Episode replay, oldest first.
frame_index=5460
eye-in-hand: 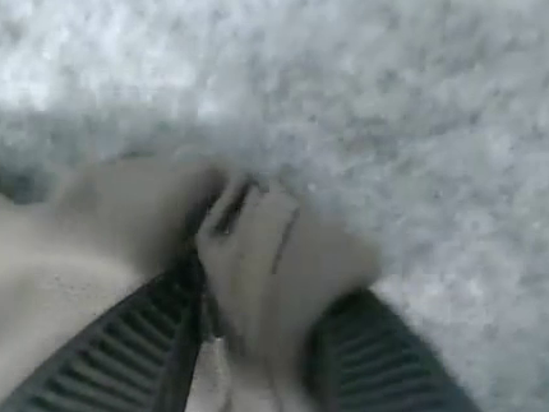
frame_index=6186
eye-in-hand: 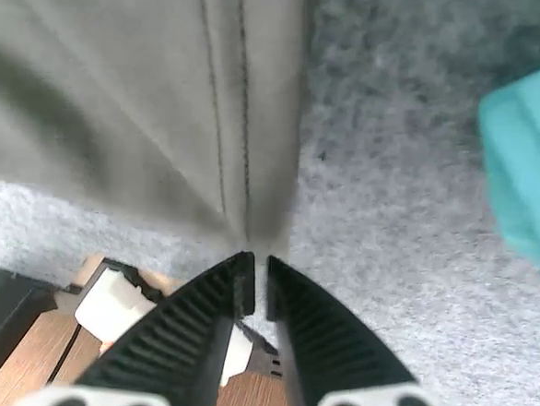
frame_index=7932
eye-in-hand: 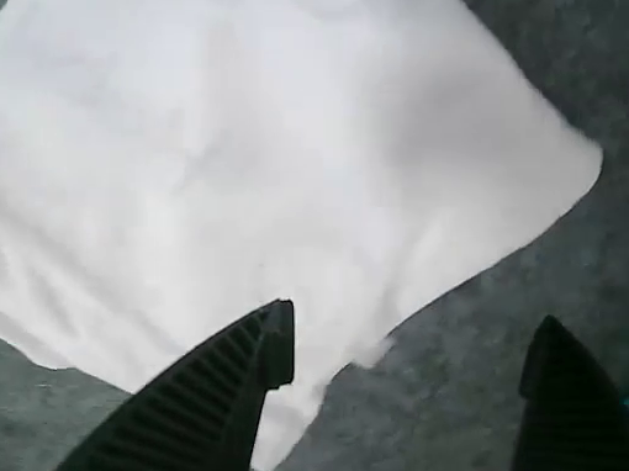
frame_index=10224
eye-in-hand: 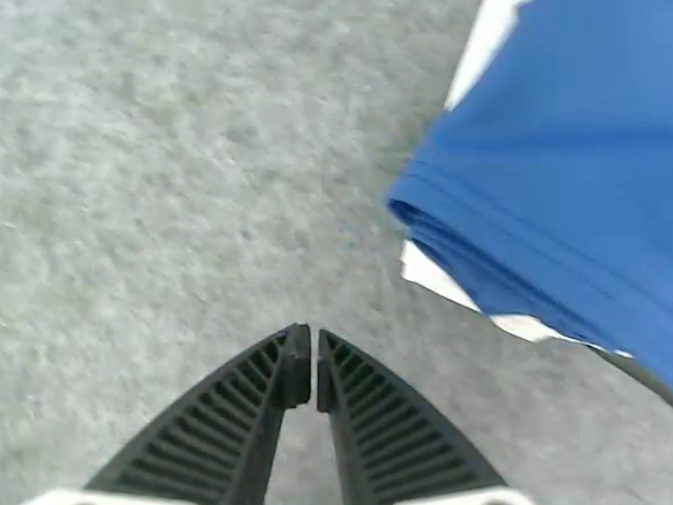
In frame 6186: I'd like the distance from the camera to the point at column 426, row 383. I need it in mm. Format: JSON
{"answer_mm": 231}
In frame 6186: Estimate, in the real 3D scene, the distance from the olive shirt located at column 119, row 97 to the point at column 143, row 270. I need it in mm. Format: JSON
{"answer_mm": 127}
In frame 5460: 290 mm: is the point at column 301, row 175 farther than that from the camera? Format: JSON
{"answer": false}
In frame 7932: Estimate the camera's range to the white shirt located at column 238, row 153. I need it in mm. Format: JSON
{"answer_mm": 185}
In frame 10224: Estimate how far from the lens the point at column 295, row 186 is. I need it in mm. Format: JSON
{"answer_mm": 264}
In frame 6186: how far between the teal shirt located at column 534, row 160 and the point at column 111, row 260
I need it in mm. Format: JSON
{"answer_mm": 210}
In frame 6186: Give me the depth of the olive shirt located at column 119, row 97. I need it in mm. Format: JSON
{"answer_mm": 135}
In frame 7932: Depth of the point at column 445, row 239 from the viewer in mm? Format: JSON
{"answer_mm": 193}
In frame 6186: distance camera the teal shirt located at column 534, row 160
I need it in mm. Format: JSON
{"answer_mm": 77}
